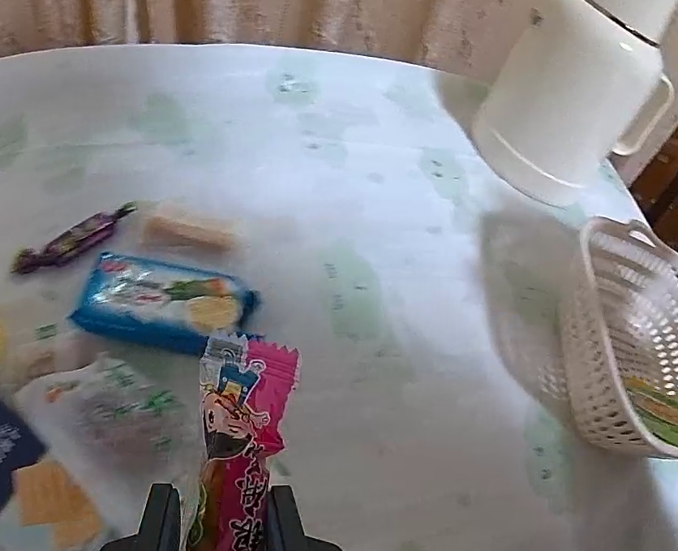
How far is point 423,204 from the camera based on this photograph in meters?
0.373

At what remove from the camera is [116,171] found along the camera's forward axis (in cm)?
31.5

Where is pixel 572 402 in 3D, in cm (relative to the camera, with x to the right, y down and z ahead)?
(15.5, 7.2, 29.3)

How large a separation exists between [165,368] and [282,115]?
23.5 centimetres

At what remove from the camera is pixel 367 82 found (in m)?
0.447

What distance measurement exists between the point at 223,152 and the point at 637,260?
12.53 inches

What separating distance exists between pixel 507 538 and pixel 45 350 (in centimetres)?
27.5

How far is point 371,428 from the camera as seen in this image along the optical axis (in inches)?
10.11

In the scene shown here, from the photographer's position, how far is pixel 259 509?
0.347ft

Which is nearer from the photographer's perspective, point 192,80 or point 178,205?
point 178,205

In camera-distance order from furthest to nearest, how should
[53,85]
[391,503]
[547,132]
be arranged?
[547,132] → [53,85] → [391,503]

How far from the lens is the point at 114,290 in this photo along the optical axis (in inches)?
9.39

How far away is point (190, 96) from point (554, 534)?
40.7cm

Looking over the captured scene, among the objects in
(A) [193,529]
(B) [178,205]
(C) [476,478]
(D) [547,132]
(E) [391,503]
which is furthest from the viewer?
(D) [547,132]

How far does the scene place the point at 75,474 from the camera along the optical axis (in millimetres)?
179

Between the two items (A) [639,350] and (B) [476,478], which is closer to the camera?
(B) [476,478]

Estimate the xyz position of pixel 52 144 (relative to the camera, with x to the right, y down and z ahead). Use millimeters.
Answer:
(-202, -106, 317)

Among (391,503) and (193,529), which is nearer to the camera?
(193,529)

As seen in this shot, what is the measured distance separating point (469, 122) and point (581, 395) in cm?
28.7

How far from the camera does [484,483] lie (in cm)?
25.6

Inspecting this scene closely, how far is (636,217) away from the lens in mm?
484

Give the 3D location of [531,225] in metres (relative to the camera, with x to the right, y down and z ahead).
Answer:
(0.164, -0.047, 0.402)

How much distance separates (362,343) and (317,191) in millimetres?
119
